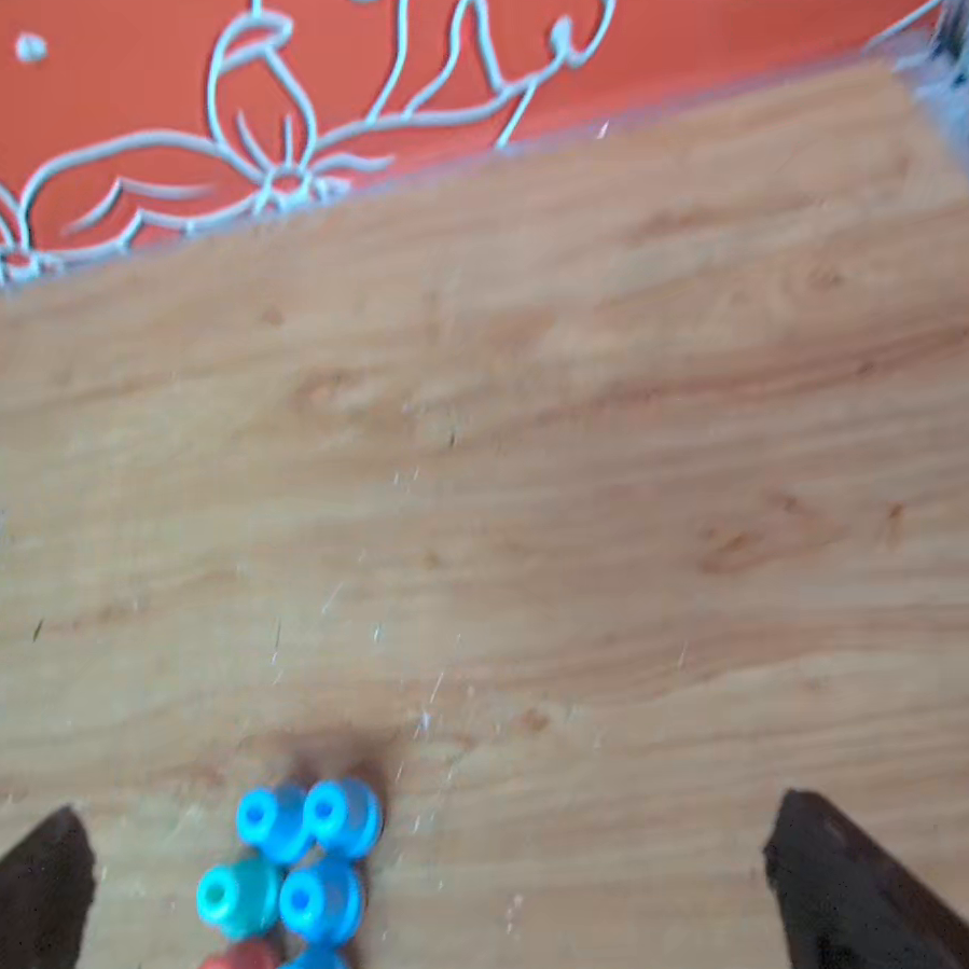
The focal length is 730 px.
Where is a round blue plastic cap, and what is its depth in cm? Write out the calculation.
Position in the image: (343, 811)
Endpoints: (344, 779), (344, 858)
Apparent size = 858 − 779 = 79 px
True size ≈ 2.8 cm
Distance from the camera = focal length × true size / apparent size = 730 × 2.8 / 79 = 25.9 cm
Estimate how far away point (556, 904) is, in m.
0.26
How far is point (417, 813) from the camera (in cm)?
29.1
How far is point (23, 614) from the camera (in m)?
0.39
